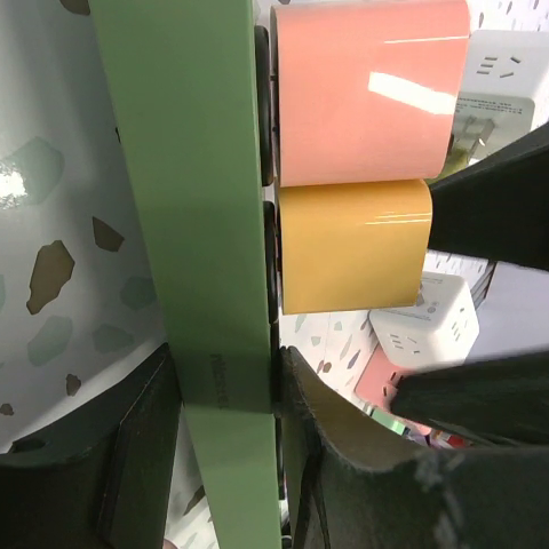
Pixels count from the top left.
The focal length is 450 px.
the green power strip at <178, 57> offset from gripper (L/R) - left: 6 millimetres
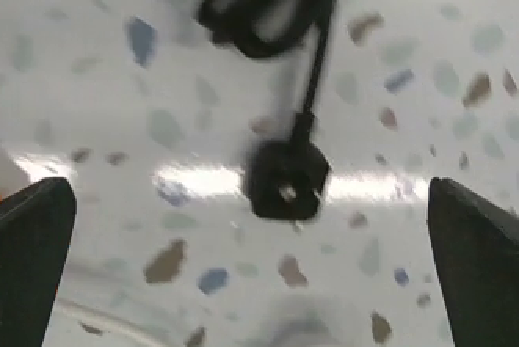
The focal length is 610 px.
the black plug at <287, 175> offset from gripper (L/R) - right: 12 millimetres
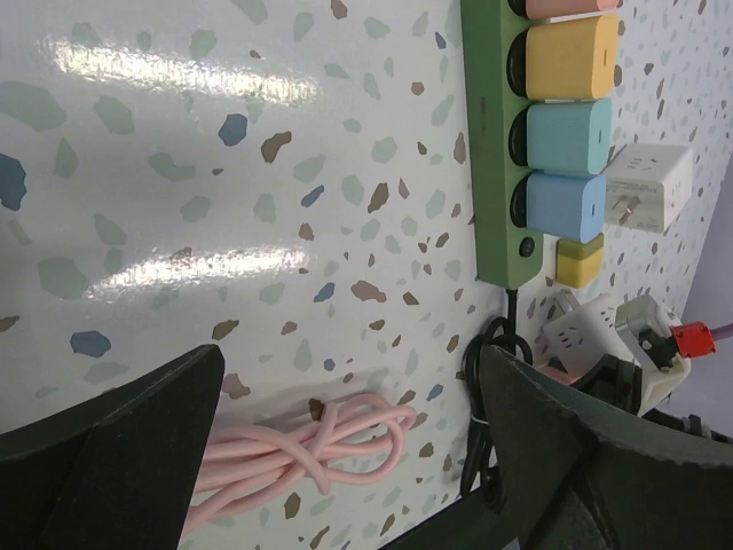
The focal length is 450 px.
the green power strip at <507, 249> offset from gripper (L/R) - right: 106 millimetres
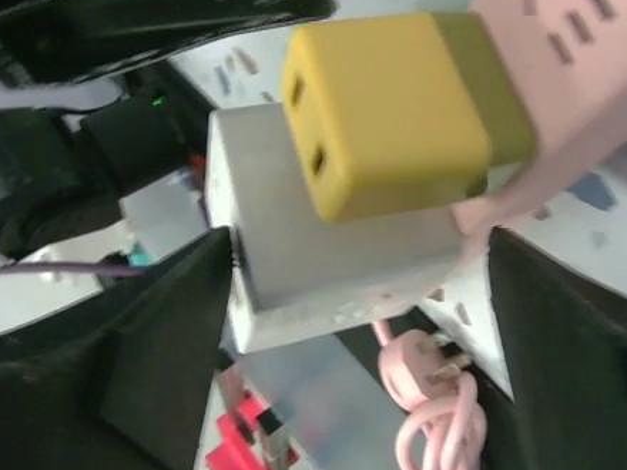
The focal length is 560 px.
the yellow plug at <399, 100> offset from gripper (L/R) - right: 8 millimetres
